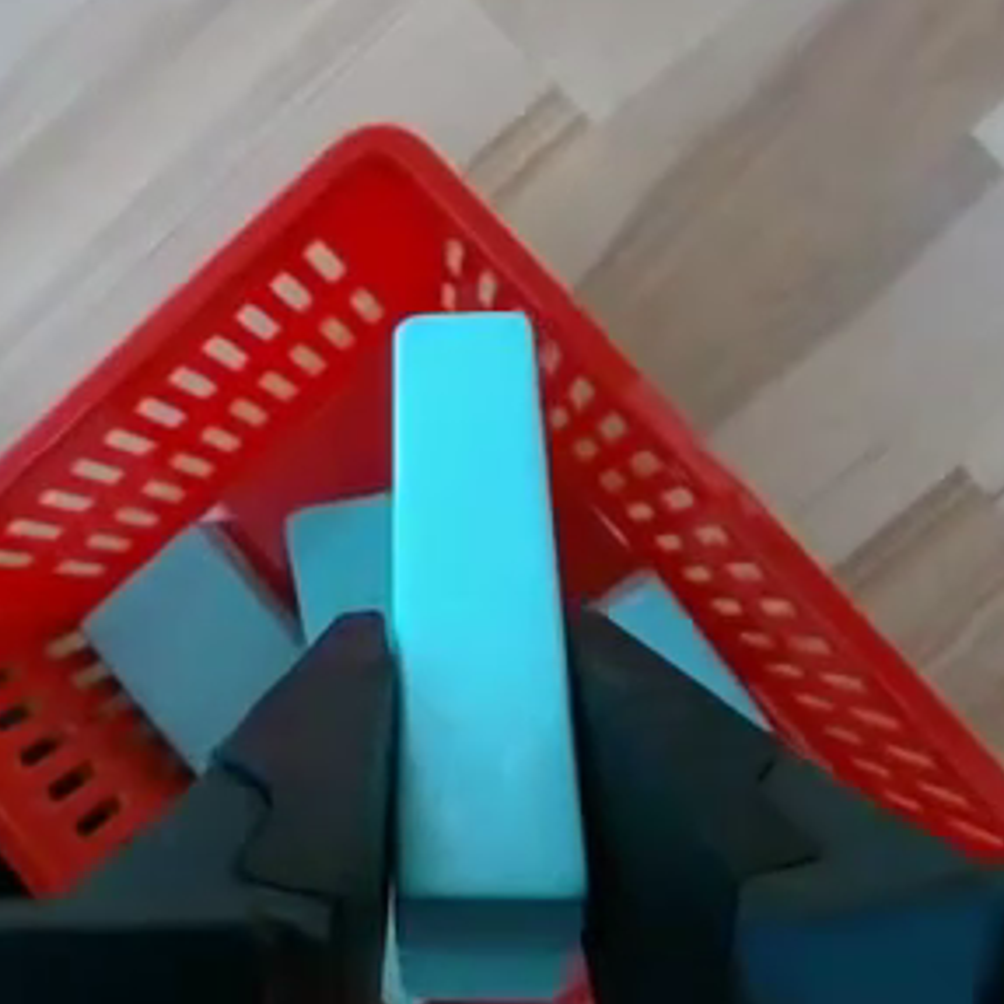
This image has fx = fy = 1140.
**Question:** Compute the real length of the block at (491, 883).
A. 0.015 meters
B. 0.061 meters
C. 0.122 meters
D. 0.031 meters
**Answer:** B.

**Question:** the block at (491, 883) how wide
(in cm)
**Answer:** 1.4 centimeters

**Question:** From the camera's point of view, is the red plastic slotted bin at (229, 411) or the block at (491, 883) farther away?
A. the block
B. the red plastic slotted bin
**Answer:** B.

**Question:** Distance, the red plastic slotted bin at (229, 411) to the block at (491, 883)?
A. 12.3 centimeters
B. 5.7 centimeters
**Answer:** A.

